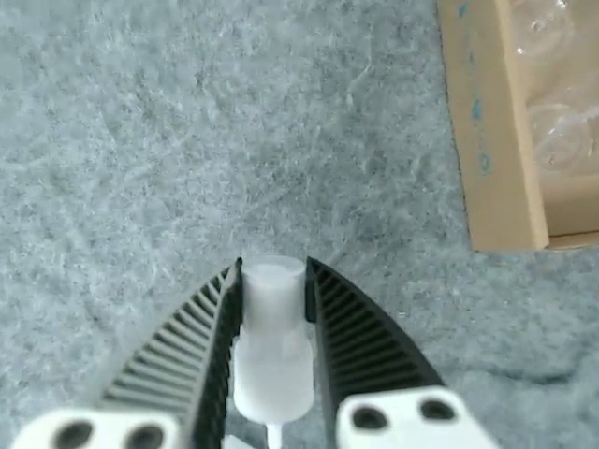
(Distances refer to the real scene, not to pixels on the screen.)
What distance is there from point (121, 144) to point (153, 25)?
0.198 feet

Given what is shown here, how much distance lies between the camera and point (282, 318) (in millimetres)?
124

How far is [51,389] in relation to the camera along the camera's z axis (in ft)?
0.63

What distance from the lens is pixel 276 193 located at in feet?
0.66

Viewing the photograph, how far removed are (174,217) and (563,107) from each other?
0.622 feet

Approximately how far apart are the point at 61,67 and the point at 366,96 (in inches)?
5.83

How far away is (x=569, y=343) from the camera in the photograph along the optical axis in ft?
0.63

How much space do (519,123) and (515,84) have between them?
0.01 meters

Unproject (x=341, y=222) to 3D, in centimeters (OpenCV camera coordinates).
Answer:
(2.0, -0.2, 20.1)

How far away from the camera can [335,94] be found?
20.5 cm

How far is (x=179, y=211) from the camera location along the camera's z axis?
20.0 cm

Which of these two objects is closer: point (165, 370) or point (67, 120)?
point (165, 370)

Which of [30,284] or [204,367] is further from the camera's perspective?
[30,284]

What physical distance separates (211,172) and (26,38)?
0.11 m

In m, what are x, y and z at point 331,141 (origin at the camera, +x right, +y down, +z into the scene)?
(0.016, -0.041, 0.203)

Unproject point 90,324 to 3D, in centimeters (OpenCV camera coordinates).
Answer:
(-9.7, 4.5, 19.8)

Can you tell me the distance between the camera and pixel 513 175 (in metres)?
0.16

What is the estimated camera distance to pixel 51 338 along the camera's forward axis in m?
0.20

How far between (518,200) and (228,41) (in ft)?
0.49

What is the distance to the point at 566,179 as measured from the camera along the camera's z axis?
19.8cm

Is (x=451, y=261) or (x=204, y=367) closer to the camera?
(x=204, y=367)
